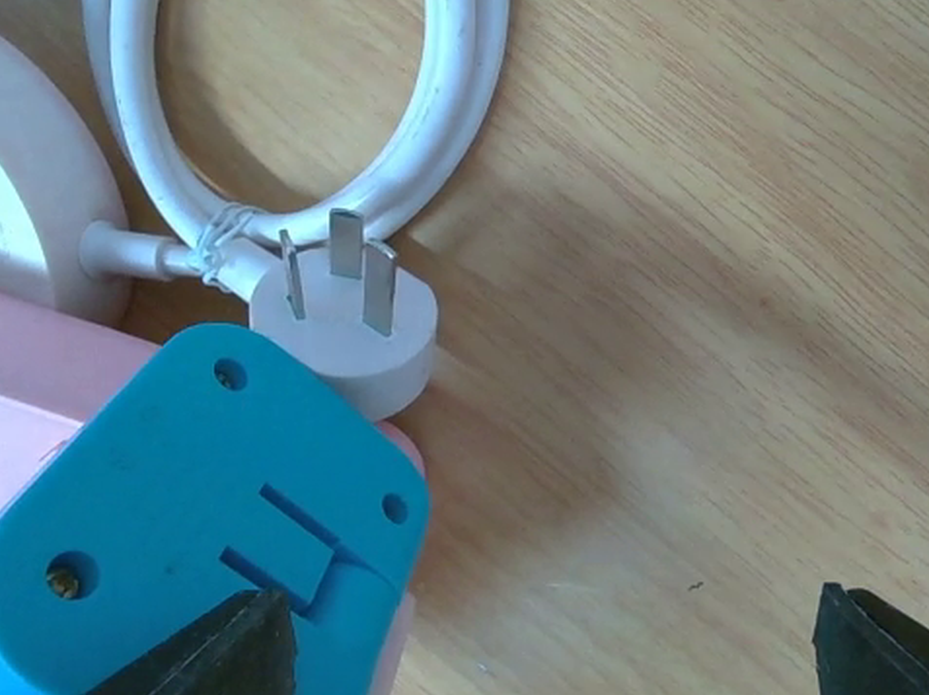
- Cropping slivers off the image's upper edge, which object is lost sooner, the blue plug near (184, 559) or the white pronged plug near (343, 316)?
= the white pronged plug
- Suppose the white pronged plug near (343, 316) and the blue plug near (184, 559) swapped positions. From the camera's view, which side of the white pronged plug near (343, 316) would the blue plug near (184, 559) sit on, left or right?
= right
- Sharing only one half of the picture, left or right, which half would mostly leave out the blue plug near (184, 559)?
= right
